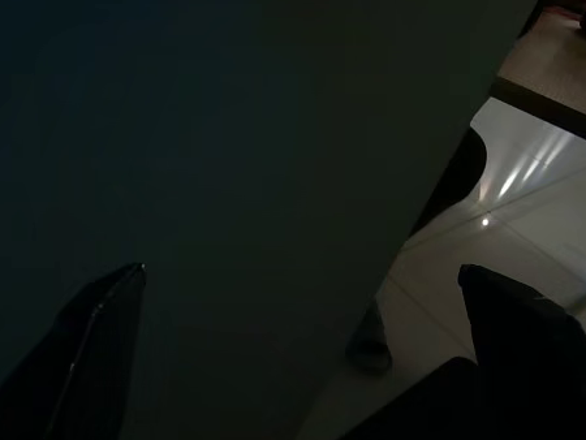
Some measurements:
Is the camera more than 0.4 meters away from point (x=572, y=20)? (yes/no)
Yes.
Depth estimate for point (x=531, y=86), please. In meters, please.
About 0.521 meters from the camera.
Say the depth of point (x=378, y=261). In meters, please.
Close to 0.527 meters.
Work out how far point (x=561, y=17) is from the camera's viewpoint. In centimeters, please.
Around 79.9 centimeters.
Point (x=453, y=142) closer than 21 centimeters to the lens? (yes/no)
No.
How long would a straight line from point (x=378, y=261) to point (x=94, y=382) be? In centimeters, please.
~46.5 centimeters
